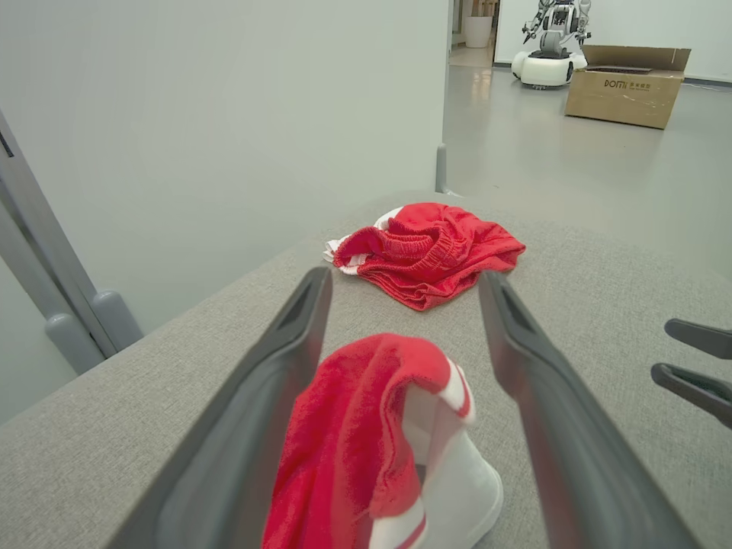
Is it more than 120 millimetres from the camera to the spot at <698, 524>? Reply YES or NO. YES
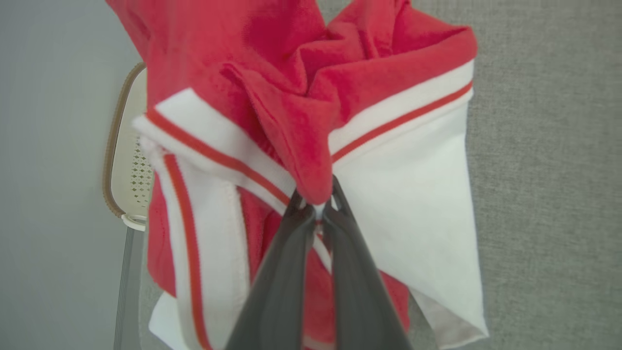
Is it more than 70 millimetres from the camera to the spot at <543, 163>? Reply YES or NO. YES
